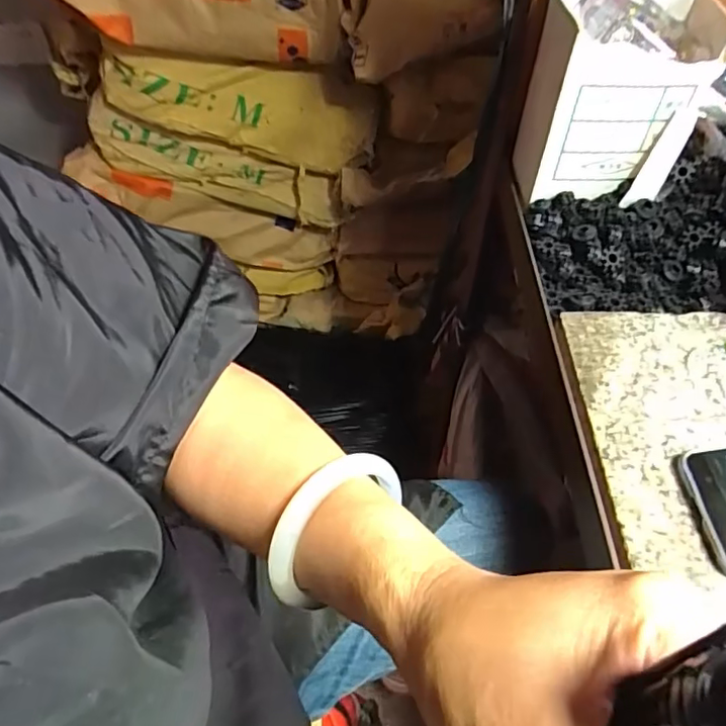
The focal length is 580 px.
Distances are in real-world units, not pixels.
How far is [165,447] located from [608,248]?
0.375 meters

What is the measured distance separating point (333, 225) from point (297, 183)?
4.30 inches

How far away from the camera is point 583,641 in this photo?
0.138 m

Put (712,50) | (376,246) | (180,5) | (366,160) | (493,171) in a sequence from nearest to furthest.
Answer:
(712,50) → (493,171) → (180,5) → (366,160) → (376,246)

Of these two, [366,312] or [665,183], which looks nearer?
[665,183]

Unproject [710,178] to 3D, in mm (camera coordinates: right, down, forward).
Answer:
(293, -155, 476)

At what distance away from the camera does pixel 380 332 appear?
131.5cm

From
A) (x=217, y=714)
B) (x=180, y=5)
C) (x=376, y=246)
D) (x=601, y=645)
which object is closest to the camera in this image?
(x=601, y=645)

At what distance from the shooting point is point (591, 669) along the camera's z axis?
5.30 inches

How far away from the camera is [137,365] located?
10.02 inches

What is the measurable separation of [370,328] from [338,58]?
58.4cm

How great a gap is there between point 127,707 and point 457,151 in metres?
1.026

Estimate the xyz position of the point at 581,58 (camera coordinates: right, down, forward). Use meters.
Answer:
(0.159, -0.219, 0.415)

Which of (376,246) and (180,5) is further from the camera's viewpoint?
(376,246)

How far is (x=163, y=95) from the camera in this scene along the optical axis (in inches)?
38.42

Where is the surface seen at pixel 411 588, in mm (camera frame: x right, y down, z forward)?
(15, 71, 178)

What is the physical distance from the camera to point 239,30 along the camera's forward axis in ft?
2.922

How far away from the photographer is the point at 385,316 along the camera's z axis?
131.5cm

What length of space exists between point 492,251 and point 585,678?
0.638 metres

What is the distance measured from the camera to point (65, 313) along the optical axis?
226 millimetres

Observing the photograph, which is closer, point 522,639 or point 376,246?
point 522,639

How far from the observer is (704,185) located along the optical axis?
477 millimetres
